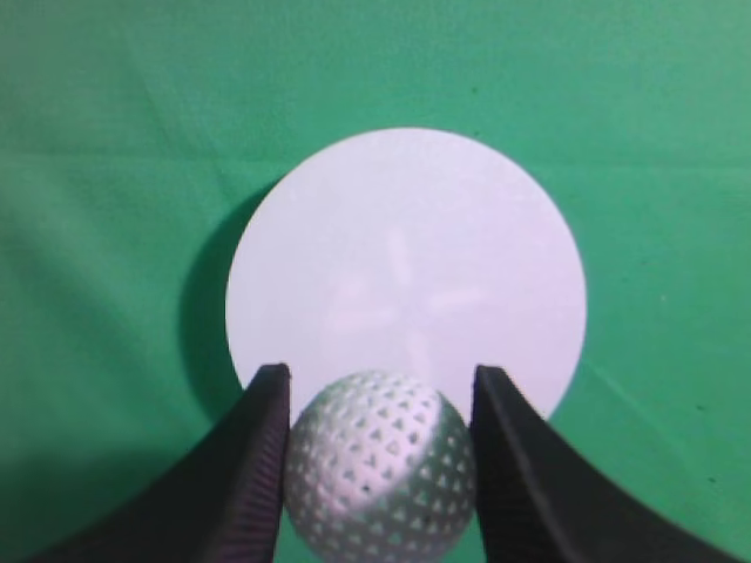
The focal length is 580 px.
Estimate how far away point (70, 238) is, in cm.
20.3
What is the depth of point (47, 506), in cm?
20.4
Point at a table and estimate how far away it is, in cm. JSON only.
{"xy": [95, 141], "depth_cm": 20.2}
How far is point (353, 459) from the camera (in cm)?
9.8
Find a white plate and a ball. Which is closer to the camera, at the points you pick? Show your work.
White plate: at (405, 246), depth ≈ 18.9 cm
Ball: at (378, 475), depth ≈ 9.6 cm
Compare the depths: 9.6 < 18.9
Answer: ball
